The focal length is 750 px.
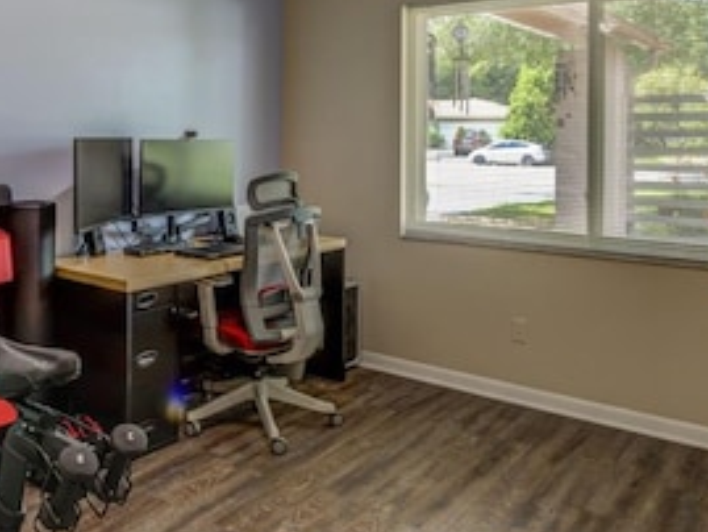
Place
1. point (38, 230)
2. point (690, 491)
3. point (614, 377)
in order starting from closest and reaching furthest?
point (38, 230), point (690, 491), point (614, 377)

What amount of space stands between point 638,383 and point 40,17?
10.7 ft

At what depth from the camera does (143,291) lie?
3067mm

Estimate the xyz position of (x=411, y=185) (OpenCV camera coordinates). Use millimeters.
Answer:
(306, -484, 4497)

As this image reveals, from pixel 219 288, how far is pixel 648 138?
2.16m

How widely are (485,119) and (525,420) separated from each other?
1.55m

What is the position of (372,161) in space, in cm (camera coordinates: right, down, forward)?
(9, -63, 453)

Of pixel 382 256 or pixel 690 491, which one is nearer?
pixel 690 491

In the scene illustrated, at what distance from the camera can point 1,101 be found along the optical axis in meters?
2.97

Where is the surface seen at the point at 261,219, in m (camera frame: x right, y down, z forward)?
(-0.41, -0.21, 3.27)

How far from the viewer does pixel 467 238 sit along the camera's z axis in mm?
4316

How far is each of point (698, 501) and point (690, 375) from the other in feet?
2.28

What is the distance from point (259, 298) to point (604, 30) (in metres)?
2.13

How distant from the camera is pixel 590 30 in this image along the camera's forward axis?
12.8 feet

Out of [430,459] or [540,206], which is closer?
[430,459]

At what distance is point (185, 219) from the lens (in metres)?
4.11

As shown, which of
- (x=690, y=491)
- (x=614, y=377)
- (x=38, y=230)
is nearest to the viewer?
(x=38, y=230)

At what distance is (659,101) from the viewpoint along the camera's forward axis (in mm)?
3800

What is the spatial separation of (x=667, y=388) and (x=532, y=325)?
0.62m

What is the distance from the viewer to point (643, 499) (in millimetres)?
3322

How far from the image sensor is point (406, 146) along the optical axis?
4433 millimetres

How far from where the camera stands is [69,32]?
3.23 m

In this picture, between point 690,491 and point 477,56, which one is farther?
point 477,56
